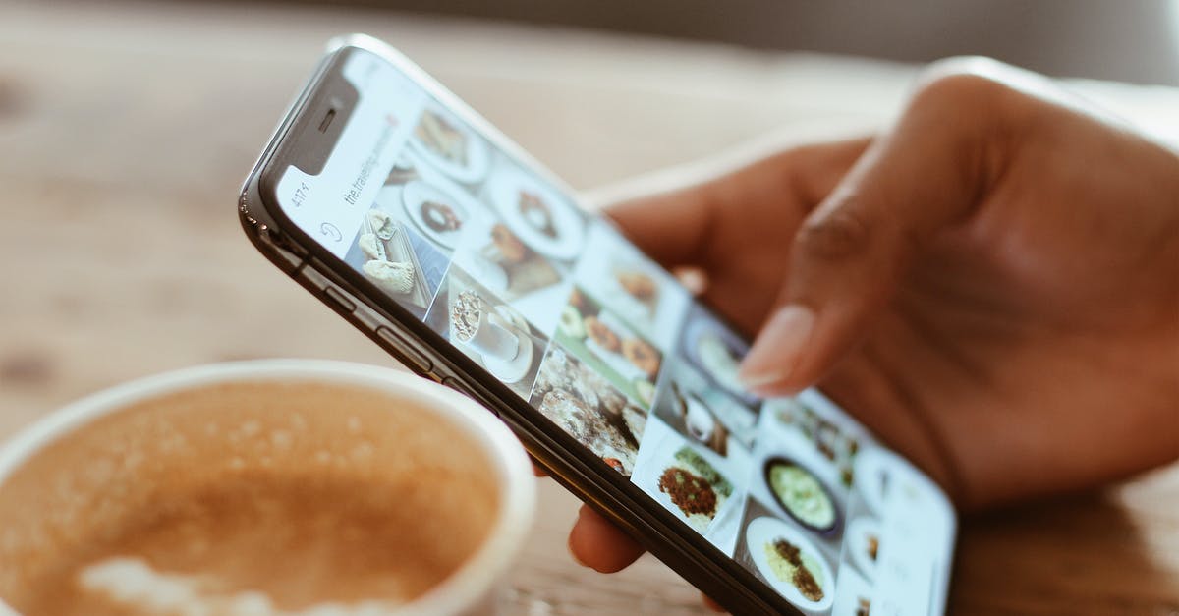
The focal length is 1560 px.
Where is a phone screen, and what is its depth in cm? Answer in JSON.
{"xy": [615, 352], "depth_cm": 24.0}
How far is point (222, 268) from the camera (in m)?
0.31
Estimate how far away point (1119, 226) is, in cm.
26.3
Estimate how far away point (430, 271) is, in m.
0.22
